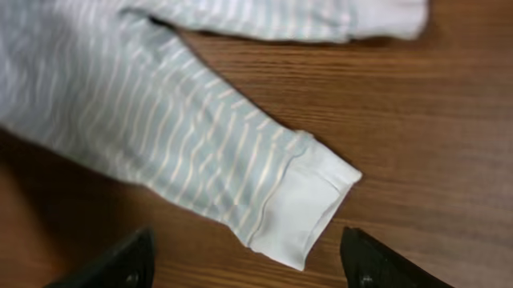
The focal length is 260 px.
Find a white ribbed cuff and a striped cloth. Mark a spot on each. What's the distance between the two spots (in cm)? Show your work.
White ribbed cuff: pixel (319, 179), depth ≈ 15.3 cm
Striped cloth: pixel (113, 97), depth ≈ 18.3 cm
Difference in the image plane ≈ 14.8 cm
Depth difference = 18.3 - 15.3 = 3.0 cm
Total distance = sqrt(difference in the image plane^2 + depth difference^2) = sqrt(14.8^2 + 3.0^2) = 15.1 cm
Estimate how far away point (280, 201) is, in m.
0.159
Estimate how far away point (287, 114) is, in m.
0.157
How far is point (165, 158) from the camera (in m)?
0.175
